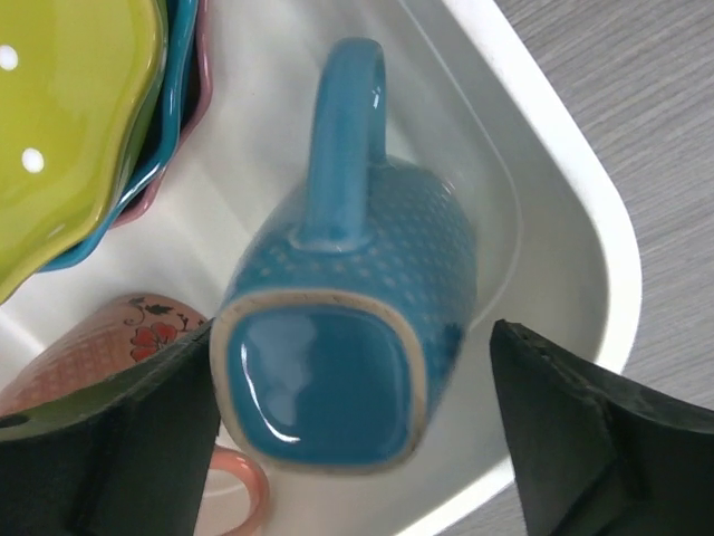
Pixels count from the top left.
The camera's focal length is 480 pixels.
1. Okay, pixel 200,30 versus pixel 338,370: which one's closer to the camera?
That's pixel 338,370.
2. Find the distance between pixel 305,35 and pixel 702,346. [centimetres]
About 21.0 centimetres apart.
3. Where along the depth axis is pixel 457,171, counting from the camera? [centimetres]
About 18.6 centimetres.
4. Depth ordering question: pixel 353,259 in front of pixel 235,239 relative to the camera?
Yep
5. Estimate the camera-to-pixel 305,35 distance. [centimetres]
Looks like 17.9 centimetres.
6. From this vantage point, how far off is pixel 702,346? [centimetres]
That's 20.3 centimetres.
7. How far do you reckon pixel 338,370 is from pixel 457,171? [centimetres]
About 10.8 centimetres.
